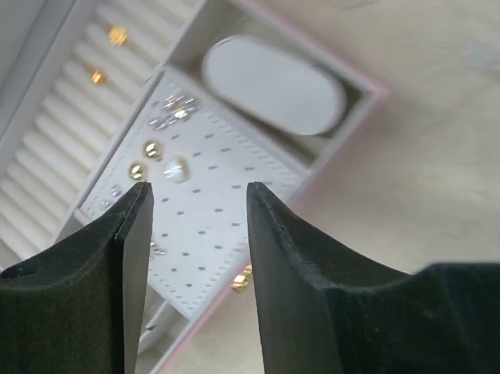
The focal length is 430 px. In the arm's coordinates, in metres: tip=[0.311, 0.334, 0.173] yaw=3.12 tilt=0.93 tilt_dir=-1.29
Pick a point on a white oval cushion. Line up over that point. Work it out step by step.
White oval cushion: pixel (270, 83)
Where the gripper would land: (256, 173)
Gap right in the image ≈ 0.009 m
Gap up in the image ≈ 0.044 m
Image right, in the arm's axes = (cos(yaw), sin(yaw)) = (cos(3.12), sin(3.12)) = (-1.000, 0.022)
Image up, in the arm's axes = (-sin(yaw), cos(yaw)) = (-0.022, -1.000)
Move = gap right × image right + gap up × image up = 0.009 × (-1.000, 0.022) + 0.044 × (-0.022, -1.000) = (-0.010, -0.044) m
Target = tip + move = (0.311, 0.334) + (-0.010, -0.044) = (0.301, 0.290) m
Distance to move = √((-0.010)² + (-0.044)²) = 0.045 m
Already lined up (within 0.02 m)? 0.045 ≥ 0.02, so no
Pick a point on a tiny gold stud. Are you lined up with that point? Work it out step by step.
Tiny gold stud: pixel (117, 31)
Where the gripper would land: (256, 173)
Gap right in the image ≈ -0.086 m
Gap up in the image ≈ 0.081 m
Image right, in the arm's axes = (cos(yaw), sin(yaw)) = (cos(3.12), sin(3.12)) = (-1.000, 0.022)
Image up, in the arm's axes = (-sin(yaw), cos(yaw)) = (-0.022, -1.000)
Move = gap right × image right + gap up × image up = -0.086 × (-1.000, 0.022) + 0.081 × (-0.022, -1.000) = (0.084, -0.083) m
Target = tip + move = (0.311, 0.334) + (0.084, -0.083) = (0.395, 0.251) m
Distance to move = √(0.084² + (-0.083)²) = 0.118 m
Lined up (within 0.02 m)? 0.118 ≥ 0.02, so no
